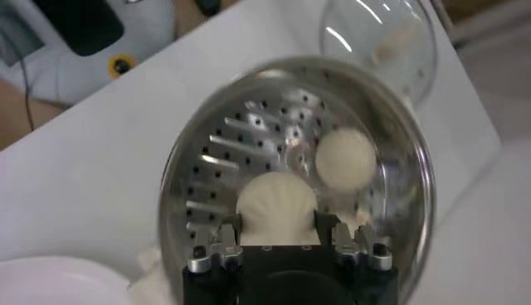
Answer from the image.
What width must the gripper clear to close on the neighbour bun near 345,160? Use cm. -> about 7.4 centimeters
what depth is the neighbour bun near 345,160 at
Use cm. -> about 32.3 centimeters
